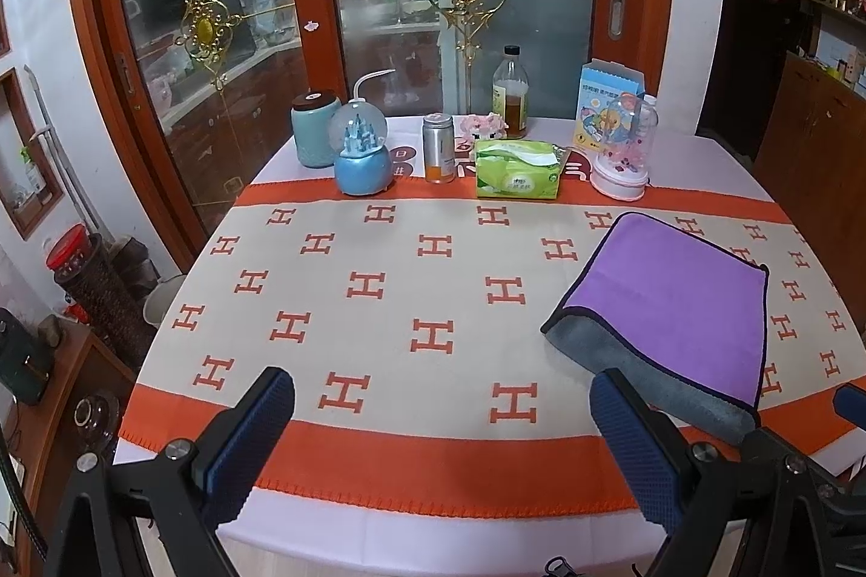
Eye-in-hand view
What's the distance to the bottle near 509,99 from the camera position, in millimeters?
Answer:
Estimated at 683 mm.
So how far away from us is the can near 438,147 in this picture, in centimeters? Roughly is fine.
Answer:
About 59 cm from the camera.
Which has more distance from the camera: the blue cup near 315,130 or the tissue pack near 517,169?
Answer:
The blue cup is farther.
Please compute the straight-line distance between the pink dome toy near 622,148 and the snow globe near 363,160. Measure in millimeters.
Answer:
roughly 426 mm
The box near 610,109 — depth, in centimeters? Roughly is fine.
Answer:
The camera is 52 cm from the box near 610,109.
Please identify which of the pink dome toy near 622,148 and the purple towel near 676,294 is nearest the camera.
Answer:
That's the purple towel.
